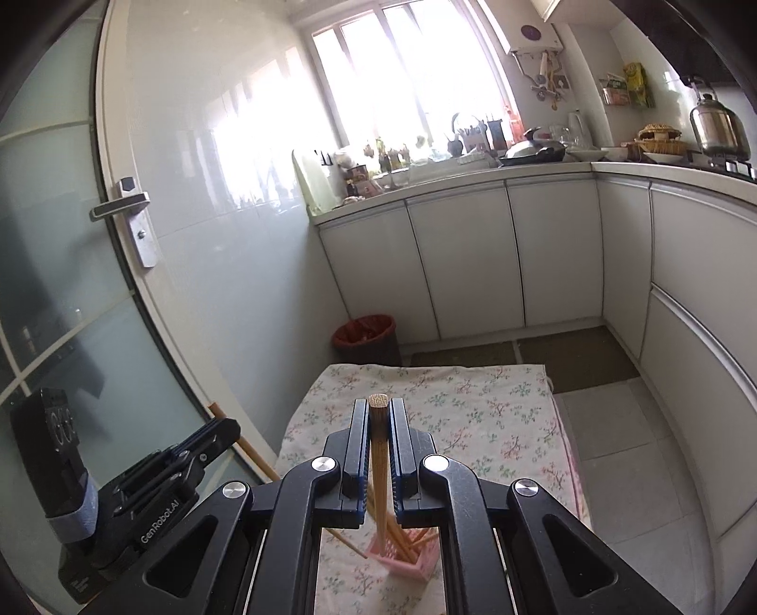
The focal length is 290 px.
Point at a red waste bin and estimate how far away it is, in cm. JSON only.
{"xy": [369, 349], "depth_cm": 105.9}
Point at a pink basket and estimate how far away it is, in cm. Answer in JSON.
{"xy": [419, 571], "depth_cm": 27.1}
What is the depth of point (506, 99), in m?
1.100
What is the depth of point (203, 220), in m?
0.593
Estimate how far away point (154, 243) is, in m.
0.371
